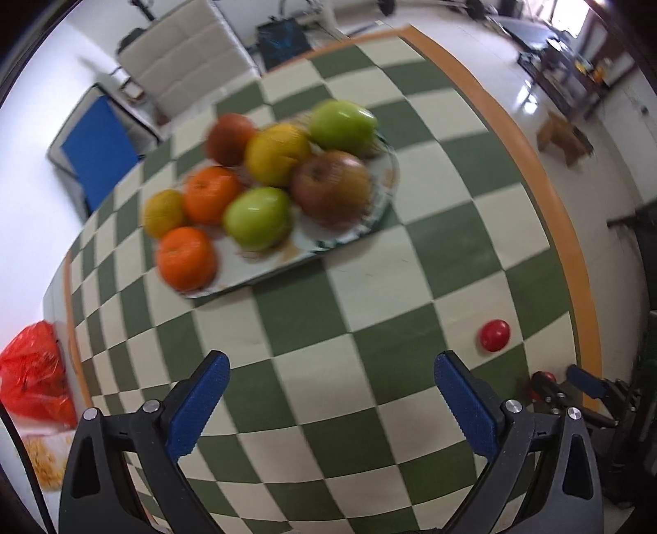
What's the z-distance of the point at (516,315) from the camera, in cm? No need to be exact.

19 centimetres

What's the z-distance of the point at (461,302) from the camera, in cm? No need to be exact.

20 centimetres

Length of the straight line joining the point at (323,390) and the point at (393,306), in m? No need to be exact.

0.10 metres

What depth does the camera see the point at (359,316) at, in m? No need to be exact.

0.21 metres

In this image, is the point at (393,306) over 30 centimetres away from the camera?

No

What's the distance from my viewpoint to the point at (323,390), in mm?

213 millimetres

